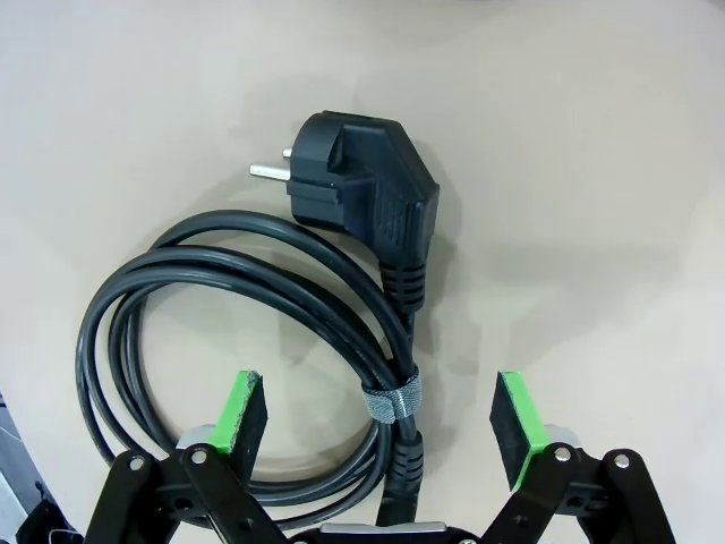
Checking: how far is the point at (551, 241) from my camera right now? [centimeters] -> 13.7 centimeters
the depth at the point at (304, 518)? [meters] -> 0.179 meters
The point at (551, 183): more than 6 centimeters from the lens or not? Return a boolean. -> true
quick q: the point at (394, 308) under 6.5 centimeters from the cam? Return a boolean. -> false
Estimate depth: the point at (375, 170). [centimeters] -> 10.8 centimeters
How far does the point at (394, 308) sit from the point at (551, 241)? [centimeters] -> 6.2 centimeters
